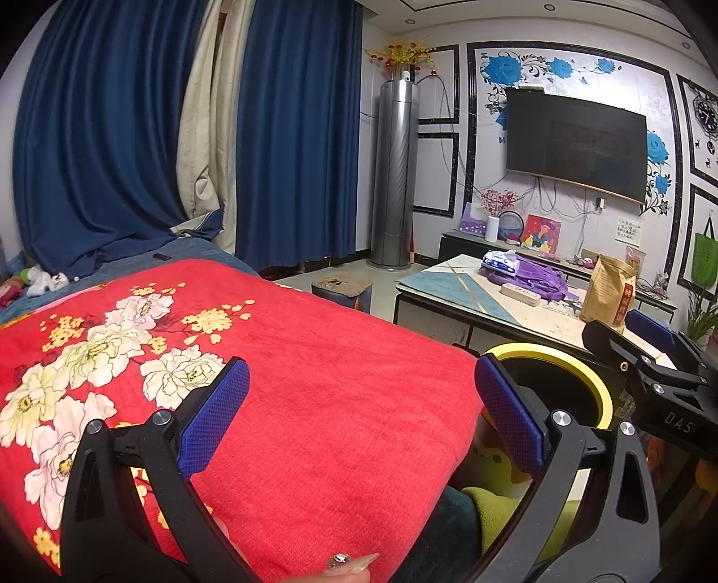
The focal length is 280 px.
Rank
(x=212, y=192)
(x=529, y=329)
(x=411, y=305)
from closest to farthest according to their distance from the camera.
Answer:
1. (x=529, y=329)
2. (x=411, y=305)
3. (x=212, y=192)

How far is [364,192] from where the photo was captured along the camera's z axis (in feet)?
8.401

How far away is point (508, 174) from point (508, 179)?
47mm

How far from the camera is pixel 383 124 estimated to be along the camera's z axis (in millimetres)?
2213

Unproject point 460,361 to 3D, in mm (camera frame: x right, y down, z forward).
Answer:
(133, 100, 334)

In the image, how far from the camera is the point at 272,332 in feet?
1.225

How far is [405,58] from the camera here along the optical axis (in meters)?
2.020

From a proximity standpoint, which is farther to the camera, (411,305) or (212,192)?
(212,192)

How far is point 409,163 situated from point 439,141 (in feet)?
1.296

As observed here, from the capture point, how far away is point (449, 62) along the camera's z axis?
191.7cm

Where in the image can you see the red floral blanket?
(278, 358)

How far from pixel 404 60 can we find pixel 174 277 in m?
2.821

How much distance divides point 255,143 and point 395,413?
1.908m

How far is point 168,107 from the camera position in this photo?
1.091 m

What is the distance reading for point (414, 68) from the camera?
85.30 inches

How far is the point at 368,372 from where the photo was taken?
0.302 meters

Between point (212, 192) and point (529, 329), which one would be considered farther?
point (212, 192)

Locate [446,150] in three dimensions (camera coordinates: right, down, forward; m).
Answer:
(0.819, -1.262, 2.267)
